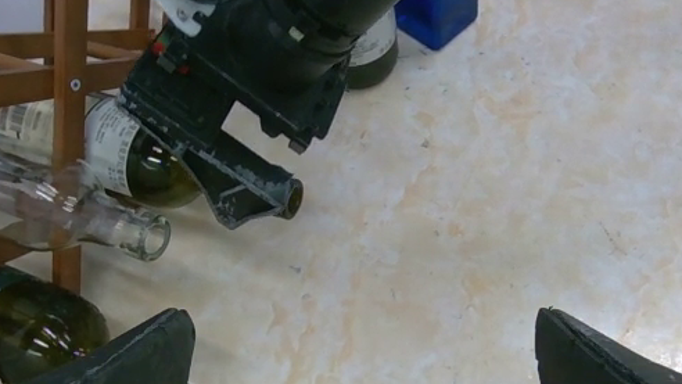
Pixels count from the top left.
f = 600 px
**Moving from the labelled green bottle at (144, 175) to the blue bottle at (438, 6), does the horizontal pixel coordinate increase?**
Yes.

**If the labelled green bottle at (144, 175) were turned to face the blue bottle at (438, 6), would it be facing to the right or left in the photo?**
Right.

**If the picture loses rows of pixels from its bottom, does the labelled green bottle at (144, 175) outlast the blue bottle at (438, 6)?**
No.

